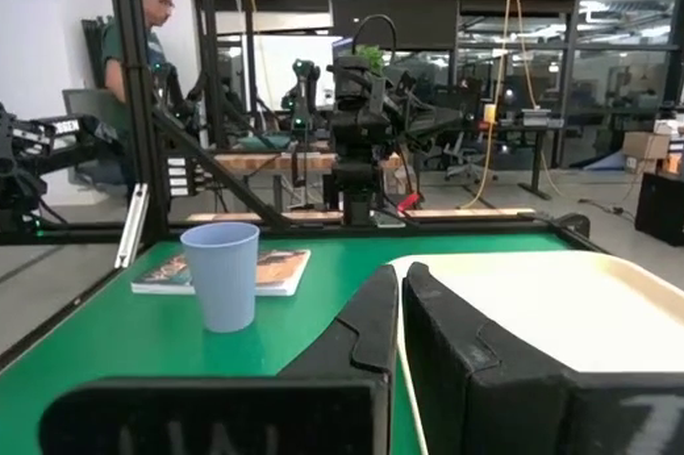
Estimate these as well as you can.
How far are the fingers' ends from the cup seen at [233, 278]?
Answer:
The distance from the fingertips to the cup seen at [233, 278] is 38.4 cm.
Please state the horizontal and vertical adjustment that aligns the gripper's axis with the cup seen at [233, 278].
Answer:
The in-plane displacement from the gripper axis to the cup seen at [233, 278] amounts to 15.6 cm to the left and 16.7 cm down.
